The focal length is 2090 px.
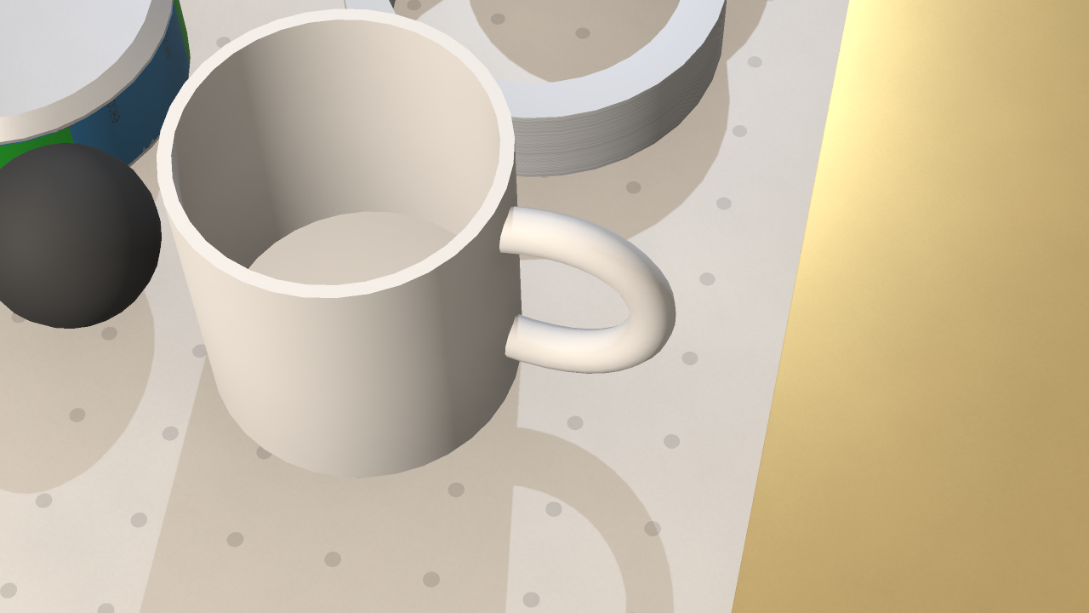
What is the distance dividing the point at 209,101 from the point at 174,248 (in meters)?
0.07

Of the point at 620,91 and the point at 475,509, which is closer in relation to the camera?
the point at 475,509

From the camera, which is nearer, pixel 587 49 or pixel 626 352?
pixel 626 352

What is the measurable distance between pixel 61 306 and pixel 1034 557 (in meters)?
0.22

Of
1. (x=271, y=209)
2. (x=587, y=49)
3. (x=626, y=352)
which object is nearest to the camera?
(x=626, y=352)

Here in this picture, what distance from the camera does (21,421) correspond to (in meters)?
0.48

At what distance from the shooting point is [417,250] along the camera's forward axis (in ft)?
1.65

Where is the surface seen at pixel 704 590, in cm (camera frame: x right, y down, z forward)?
(3.5, 6.2, 45.8)

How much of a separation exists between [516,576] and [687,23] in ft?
0.47

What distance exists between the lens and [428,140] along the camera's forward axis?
477 mm

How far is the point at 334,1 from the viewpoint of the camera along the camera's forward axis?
0.55 meters

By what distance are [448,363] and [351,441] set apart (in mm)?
32

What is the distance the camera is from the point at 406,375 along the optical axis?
17.33 inches

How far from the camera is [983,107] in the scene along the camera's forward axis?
0.53 m

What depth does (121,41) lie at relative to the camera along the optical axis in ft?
1.63

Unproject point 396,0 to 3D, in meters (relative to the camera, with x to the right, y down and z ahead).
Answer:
(-0.039, -0.080, 0.548)

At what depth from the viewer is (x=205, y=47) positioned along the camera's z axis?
21.29 inches

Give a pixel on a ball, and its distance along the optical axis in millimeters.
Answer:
(74, 236), 464 millimeters
